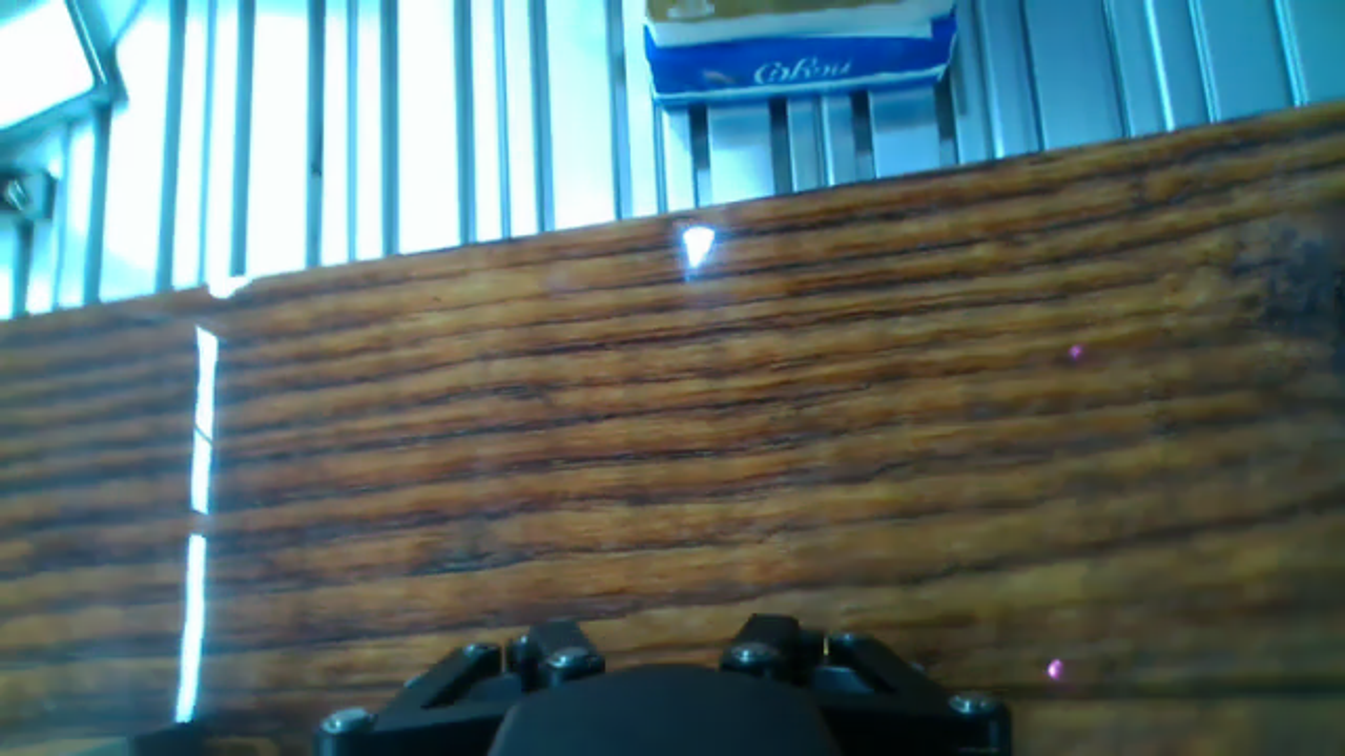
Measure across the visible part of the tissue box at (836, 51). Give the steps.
Real size: about 13.9 cm
Edges: (646, 51), (950, 51)
Size in the image = 950 - 646 = 304 px
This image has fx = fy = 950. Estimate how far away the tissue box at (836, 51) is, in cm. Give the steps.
Depth = focal length * real size / size in the image = 950 * 13.9 / 304 = 43.4 cm
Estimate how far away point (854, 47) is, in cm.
42.8
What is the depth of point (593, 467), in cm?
44.3
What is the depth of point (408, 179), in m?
0.483
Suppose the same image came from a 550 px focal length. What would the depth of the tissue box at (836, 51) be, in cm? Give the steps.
Depth = focal length * real size / size in the image = 550 * 13.9 / 304 = 25.1 cm
